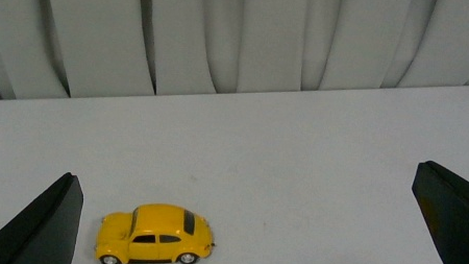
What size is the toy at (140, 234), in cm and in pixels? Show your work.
True size: about 10.5 cm
Endpoints: (97, 236), (211, 233)
Apparent size = sqrt((211 - 97)^2 + (236 - 233)^2) = 114 px
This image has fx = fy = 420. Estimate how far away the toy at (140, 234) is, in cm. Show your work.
Depth = focal length * true size / apparent size = 420 * 10.5 / 114 = 38.7 cm
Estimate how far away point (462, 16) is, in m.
0.552
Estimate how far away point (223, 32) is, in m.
0.563
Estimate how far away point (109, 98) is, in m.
0.617
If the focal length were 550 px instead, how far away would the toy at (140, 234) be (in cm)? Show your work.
Depth = focal length * true size / apparent size = 550 * 10.5 / 114 = 50.7 cm
